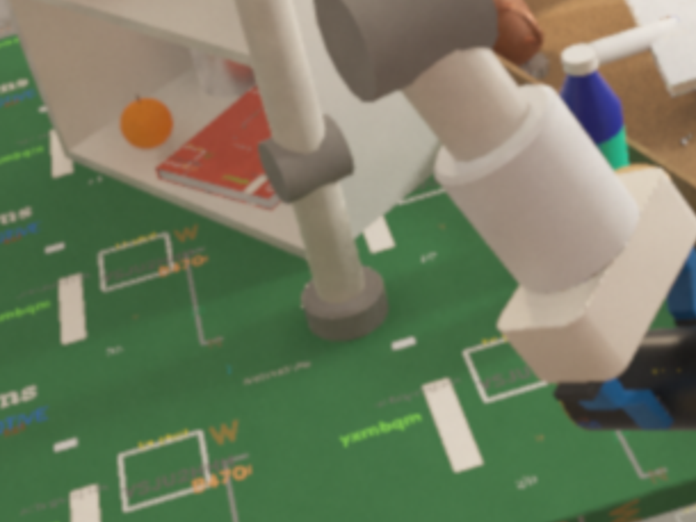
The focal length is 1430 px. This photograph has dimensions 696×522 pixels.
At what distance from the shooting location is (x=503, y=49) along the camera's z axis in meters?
1.57

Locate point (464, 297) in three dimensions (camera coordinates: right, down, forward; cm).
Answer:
(10.8, 3.4, 132.4)

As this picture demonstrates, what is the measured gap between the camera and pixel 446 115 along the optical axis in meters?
0.65

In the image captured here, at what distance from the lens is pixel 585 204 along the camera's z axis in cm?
66.1

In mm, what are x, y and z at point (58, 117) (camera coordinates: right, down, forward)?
(-333, -165, 1637)

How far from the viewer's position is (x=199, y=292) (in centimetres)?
141.5

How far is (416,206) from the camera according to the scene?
1.45 meters

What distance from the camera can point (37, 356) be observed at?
1389 millimetres

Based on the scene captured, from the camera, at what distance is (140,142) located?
5.250 ft

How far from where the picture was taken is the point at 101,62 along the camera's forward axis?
1.66 metres

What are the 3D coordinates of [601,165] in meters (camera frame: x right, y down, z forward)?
(0.120, -0.045, 0.673)

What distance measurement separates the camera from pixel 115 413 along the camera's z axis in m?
1.30
